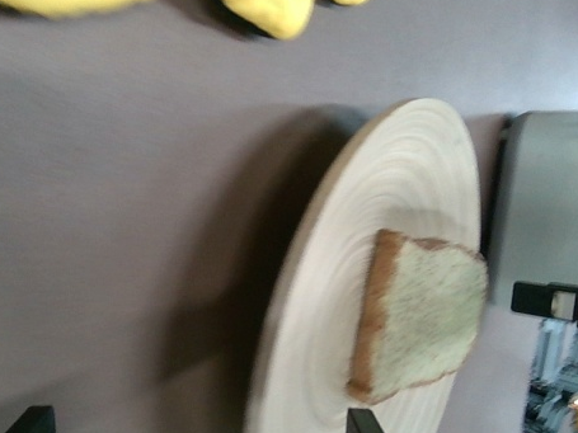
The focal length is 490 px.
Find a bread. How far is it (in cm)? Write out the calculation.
Position in the image: (418, 315)
Edges: (406, 388), (434, 239)
Size in pixels = √((434 - 406)² + (388 - 239)²) = 152 px
Actual size ≈ 10.0 cm
Distance = focal length · actual size / size in pixels = 490 · 10.0 / 152 = 32.2 cm
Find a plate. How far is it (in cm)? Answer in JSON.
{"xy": [380, 194], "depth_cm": 27.6}
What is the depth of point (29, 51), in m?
0.14
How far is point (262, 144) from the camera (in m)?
0.23
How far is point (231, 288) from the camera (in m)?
0.23
